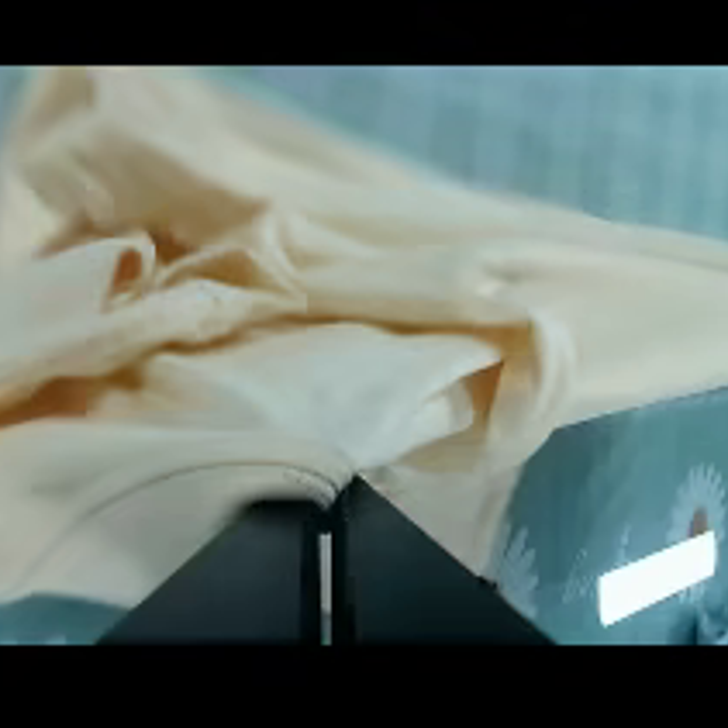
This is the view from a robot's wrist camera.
Measured in 3D, the distance from point (571, 433) to point (660, 219) is 191 millimetres.
Of point (571, 433) and point (1, 232), the more distant from the viewpoint is point (571, 433).
From the viewpoint of this photo, point (719, 184) is 721 millimetres away.
Checking point (695, 498) against point (5, 125), the farther from the camera turns out to be point (695, 498).
The straight-line distance between point (1, 232) and point (429, 132) is 245 millimetres.
The photo places point (660, 219) at a depth of 657 millimetres.
